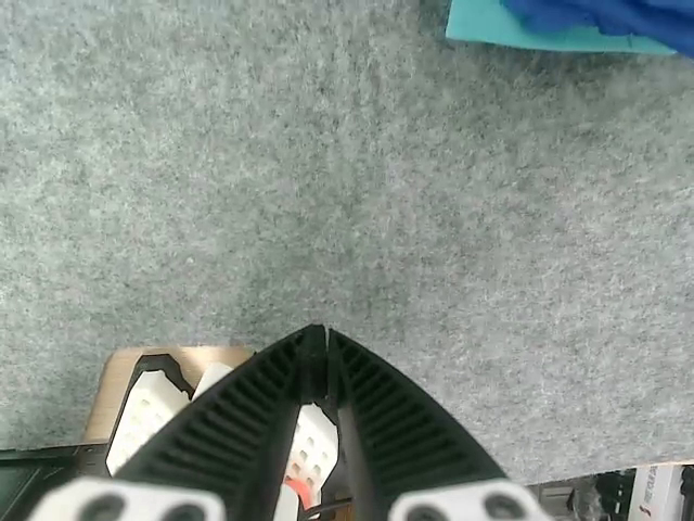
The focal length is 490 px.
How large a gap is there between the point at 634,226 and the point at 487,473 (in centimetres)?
16.1

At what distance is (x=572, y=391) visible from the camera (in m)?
0.23

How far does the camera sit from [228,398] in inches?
3.88

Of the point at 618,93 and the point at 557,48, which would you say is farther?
the point at 618,93

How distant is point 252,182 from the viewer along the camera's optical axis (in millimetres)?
194

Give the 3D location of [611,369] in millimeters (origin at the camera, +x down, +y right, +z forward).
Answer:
(51, 119, 230)

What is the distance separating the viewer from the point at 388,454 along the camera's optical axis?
85 mm

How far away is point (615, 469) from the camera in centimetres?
25.5

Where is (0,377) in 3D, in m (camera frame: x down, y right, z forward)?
(0.056, -0.171, 0.234)

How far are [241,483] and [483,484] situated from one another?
38 millimetres

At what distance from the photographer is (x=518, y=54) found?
177 millimetres

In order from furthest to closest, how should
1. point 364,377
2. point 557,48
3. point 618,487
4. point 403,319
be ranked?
point 618,487, point 403,319, point 557,48, point 364,377

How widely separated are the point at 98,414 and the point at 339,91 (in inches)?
7.74

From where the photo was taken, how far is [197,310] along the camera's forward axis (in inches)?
8.52

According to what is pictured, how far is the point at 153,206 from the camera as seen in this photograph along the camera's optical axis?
0.653ft

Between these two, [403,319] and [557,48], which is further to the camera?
[403,319]

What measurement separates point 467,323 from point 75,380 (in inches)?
7.38
